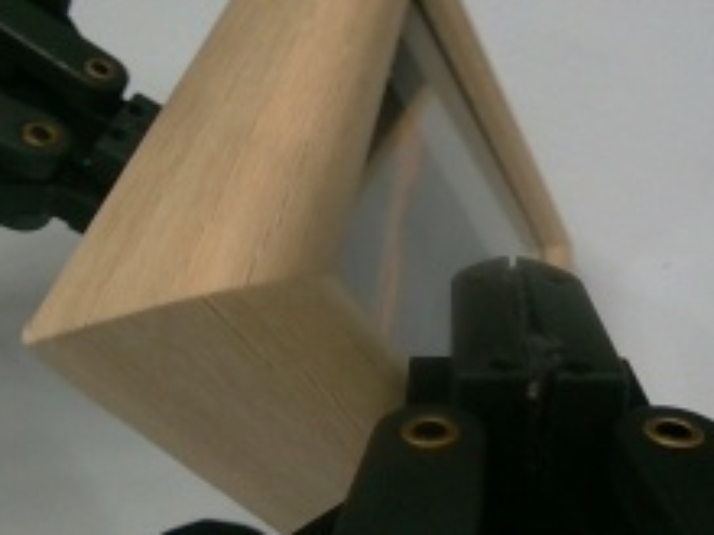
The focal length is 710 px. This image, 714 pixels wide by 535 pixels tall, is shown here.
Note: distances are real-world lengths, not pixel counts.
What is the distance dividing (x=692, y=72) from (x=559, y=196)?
4.05 inches

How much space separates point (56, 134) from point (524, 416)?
90 mm

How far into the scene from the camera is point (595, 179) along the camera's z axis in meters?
0.252

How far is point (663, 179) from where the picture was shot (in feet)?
0.812

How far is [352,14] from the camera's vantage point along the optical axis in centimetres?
9.6

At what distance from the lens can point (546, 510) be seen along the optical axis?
0.076 metres

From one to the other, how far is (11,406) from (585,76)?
248 millimetres

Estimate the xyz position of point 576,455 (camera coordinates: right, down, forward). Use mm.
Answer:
(24, 21, 74)

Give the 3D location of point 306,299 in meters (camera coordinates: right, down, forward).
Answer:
(-0.004, 0.003, 0.066)

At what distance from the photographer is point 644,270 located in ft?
0.718

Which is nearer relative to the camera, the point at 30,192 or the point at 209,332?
the point at 209,332

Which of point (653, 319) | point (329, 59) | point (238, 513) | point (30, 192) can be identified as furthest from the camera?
point (653, 319)

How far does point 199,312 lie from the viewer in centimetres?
6.6

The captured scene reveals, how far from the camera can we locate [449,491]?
0.196ft

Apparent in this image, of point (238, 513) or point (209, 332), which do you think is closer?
point (209, 332)

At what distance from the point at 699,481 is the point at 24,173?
109 mm

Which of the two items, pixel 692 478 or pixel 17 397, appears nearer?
pixel 692 478

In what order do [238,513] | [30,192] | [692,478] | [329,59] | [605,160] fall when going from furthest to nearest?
[605,160] → [238,513] → [30,192] → [329,59] → [692,478]

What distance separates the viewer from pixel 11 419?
21.0cm

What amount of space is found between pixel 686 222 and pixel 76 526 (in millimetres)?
206

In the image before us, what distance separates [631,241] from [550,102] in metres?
0.086

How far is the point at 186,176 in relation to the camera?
80 millimetres

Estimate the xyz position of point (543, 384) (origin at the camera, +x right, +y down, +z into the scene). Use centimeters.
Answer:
(2.0, 1.2, 7.3)
